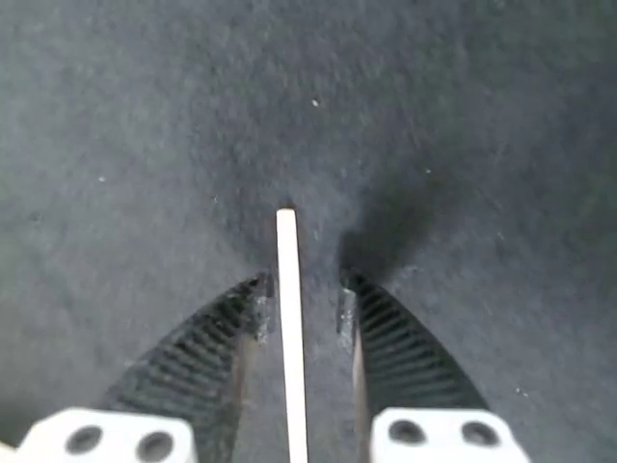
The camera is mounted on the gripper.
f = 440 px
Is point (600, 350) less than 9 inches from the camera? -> yes
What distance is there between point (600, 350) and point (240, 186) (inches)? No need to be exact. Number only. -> 5
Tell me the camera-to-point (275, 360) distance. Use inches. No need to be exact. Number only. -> 6
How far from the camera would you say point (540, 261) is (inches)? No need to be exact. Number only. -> 5
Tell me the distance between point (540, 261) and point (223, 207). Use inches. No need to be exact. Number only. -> 3
